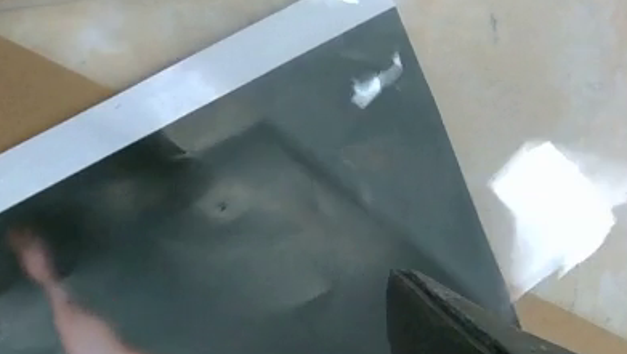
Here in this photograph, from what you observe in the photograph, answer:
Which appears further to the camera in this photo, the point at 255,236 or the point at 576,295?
the point at 576,295

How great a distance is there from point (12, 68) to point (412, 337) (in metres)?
0.147

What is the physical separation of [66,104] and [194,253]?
0.066 metres

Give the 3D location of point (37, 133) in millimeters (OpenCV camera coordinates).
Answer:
(-88, -14, 211)

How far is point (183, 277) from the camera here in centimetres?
23.3

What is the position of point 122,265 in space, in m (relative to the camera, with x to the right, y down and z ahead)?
(-0.064, 0.029, 0.224)

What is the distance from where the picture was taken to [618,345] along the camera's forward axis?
31.1cm

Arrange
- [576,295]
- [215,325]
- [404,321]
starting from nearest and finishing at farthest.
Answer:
[404,321]
[215,325]
[576,295]

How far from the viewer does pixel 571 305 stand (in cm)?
30.3

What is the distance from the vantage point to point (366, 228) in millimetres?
259

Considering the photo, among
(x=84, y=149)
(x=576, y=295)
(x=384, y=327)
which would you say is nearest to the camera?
(x=84, y=149)

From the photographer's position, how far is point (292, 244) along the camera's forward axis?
24.8 cm

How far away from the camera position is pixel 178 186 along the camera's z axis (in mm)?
230

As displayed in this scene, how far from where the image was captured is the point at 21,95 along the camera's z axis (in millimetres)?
208

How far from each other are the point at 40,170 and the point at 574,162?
206mm

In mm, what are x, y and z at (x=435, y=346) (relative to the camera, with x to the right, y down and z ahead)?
(20, 30, 125)

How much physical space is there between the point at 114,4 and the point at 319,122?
8.1 centimetres

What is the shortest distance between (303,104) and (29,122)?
93 mm

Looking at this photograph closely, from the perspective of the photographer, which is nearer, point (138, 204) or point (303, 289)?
point (138, 204)

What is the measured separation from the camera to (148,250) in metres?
0.228

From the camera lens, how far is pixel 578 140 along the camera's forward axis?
0.968 feet

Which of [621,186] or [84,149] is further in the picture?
[621,186]

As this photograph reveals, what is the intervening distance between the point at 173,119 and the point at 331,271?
0.080 meters
